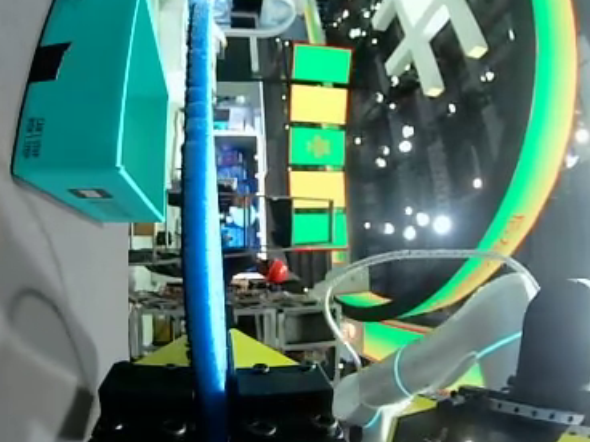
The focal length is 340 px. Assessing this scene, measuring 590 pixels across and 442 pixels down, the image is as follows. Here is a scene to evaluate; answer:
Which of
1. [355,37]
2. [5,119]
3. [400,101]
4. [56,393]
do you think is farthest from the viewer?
[355,37]

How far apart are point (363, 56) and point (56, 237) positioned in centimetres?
791.7

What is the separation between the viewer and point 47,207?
1.257 feet

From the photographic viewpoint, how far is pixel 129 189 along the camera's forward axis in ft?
1.321

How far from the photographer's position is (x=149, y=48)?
513 mm

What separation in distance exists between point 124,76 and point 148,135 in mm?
370

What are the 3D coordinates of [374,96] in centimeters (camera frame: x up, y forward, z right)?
(266.6, 696.8, 181.4)

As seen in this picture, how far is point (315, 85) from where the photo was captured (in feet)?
23.548

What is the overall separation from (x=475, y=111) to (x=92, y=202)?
5503mm

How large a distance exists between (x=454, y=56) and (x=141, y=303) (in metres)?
5.718

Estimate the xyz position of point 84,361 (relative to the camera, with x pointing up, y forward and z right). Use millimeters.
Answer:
(-261, 487, -366)

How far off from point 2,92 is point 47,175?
11.5 centimetres

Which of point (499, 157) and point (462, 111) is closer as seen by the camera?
point (499, 157)

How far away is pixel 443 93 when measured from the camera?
521.8 cm

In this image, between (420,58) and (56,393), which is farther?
(420,58)

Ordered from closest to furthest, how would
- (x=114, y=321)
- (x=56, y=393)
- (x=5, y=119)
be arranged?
(x=5, y=119) → (x=56, y=393) → (x=114, y=321)

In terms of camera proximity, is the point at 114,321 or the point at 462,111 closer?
the point at 114,321

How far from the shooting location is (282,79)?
6954mm

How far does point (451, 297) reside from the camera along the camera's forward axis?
4.916 metres

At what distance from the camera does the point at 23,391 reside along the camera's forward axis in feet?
0.894

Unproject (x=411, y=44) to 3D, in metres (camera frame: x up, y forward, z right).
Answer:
(3.132, 5.330, 2.246)

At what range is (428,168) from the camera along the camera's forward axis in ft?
18.798

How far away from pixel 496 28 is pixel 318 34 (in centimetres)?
439.3
